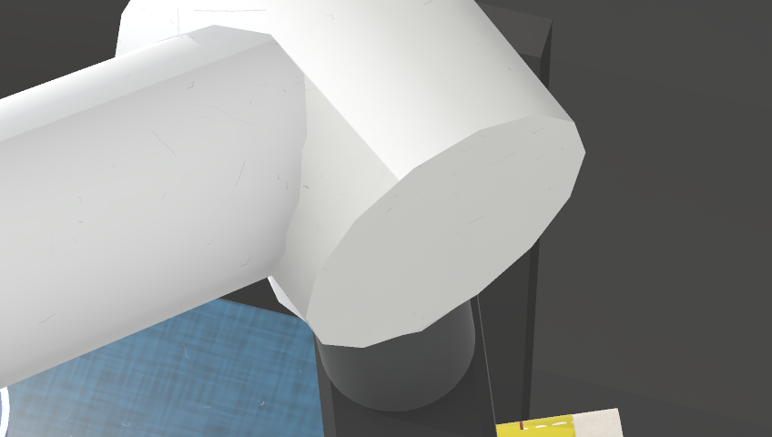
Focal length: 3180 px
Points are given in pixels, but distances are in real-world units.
Prompt: What is the distance between the point at column 655, row 15 and the point at column 629, row 397, measured point to point? Roughly is fine.
Response: 30 cm

Prompt: What is the distance between the point at column 516, row 411 and the point at column 101, row 201, measured point to point? Roughly is fine.
Response: 89 cm

Prompt: What is the distance between the point at column 344, row 354 and the point at column 472, row 323, measured point to point? Roughly is fine.
Response: 5 cm

Prompt: How much extra depth does the point at column 655, row 15 have over the point at column 344, row 354? Roughly is fine.
Response: 132 cm

Prompt: Camera-to-point at column 629, row 397 range? Roughly is fine.
Response: 207 cm

